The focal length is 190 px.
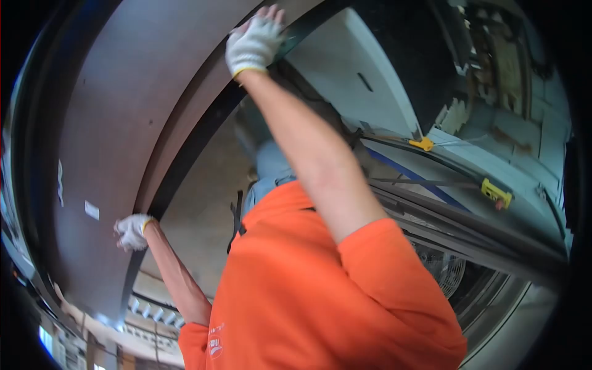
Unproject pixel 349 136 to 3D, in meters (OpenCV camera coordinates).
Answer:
(0.467, -0.373, 1.375)

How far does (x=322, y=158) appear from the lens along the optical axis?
233 millimetres

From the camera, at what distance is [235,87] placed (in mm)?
357

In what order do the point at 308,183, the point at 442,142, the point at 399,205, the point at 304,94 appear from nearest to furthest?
1. the point at 308,183
2. the point at 442,142
3. the point at 399,205
4. the point at 304,94

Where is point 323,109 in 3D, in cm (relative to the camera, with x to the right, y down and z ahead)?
(22.9, -49.4, 117.4)

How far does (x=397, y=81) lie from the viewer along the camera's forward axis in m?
0.489

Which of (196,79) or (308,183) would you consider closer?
(308,183)

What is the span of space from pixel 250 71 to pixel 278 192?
306 millimetres

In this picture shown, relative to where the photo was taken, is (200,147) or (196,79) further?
(200,147)

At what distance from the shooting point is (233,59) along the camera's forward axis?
0.295 metres

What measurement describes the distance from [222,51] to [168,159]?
0.263m

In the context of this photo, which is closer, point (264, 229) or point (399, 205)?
point (264, 229)

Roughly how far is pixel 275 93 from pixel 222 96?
0.158 meters

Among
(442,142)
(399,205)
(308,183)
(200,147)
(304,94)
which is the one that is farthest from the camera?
(304,94)

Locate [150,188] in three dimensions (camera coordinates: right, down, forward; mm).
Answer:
(-340, 10, 379)

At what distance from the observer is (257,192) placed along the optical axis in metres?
0.590

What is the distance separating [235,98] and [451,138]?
78.0cm

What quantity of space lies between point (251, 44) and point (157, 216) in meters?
0.483

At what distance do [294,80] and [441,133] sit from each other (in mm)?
950

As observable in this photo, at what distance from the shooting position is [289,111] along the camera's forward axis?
25.6 centimetres

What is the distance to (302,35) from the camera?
0.347 meters

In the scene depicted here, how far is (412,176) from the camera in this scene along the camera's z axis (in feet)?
3.608

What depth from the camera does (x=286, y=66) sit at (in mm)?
1125
